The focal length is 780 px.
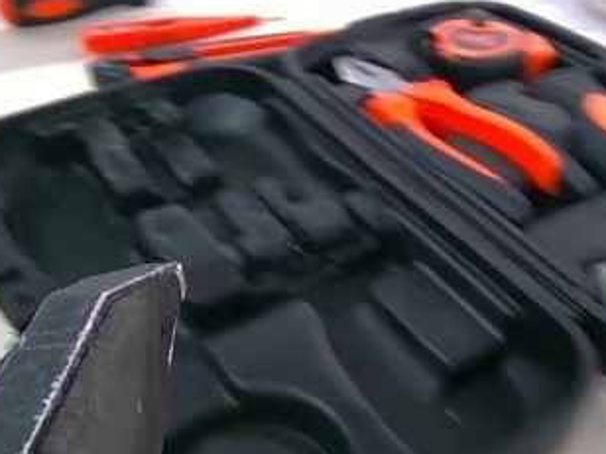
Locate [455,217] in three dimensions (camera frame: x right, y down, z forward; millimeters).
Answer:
(55, -3, 275)

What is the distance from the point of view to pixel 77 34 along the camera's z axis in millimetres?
517

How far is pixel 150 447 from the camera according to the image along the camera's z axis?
86 millimetres

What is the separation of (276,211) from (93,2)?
306 millimetres

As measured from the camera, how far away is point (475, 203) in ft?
0.904

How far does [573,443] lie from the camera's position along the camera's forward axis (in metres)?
0.222

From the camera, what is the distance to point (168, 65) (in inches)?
16.00

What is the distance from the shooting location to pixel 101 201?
0.327 m

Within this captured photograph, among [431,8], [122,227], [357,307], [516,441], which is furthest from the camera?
[431,8]

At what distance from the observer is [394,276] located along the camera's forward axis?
0.268 meters

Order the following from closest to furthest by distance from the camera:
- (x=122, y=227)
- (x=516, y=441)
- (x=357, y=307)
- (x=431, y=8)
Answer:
(x=516, y=441) < (x=357, y=307) < (x=122, y=227) < (x=431, y=8)

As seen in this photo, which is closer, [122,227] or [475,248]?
[475,248]

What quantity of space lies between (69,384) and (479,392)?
0.179 metres

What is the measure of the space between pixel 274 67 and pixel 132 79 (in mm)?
65

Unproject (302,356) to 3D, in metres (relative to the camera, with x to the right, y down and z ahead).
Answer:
(0.000, 0.040, 0.236)

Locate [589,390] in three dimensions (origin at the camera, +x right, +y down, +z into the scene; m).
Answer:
(0.084, 0.048, 0.220)

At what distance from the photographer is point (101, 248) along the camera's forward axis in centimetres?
29.9

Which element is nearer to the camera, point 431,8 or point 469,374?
point 469,374

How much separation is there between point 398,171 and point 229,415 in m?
0.122

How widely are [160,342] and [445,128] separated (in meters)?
0.259

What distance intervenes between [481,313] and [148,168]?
0.161m

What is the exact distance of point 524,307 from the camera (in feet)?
0.780

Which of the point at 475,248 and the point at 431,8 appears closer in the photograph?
the point at 475,248
